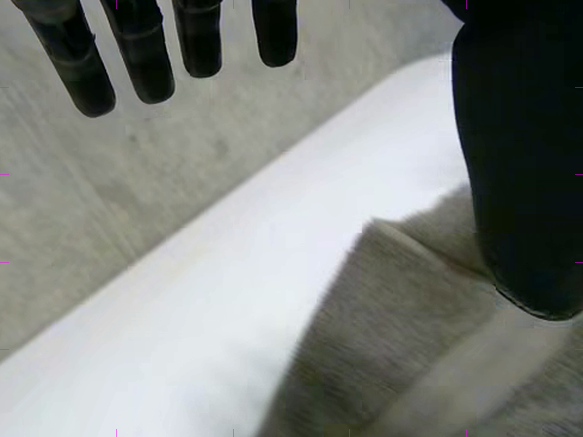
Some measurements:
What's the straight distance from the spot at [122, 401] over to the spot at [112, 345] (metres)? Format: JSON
{"value_m": 0.110}
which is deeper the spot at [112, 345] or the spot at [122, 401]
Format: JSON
{"value": "spot at [112, 345]"}
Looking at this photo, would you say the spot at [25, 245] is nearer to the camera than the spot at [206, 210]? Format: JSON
{"value": true}
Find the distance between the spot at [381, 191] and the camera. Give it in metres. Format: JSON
{"value_m": 0.536}
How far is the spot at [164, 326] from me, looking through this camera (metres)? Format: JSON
{"value_m": 0.480}
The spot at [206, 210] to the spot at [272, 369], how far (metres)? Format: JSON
{"value_m": 0.439}
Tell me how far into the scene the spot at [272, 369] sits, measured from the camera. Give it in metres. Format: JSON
{"value_m": 0.351}
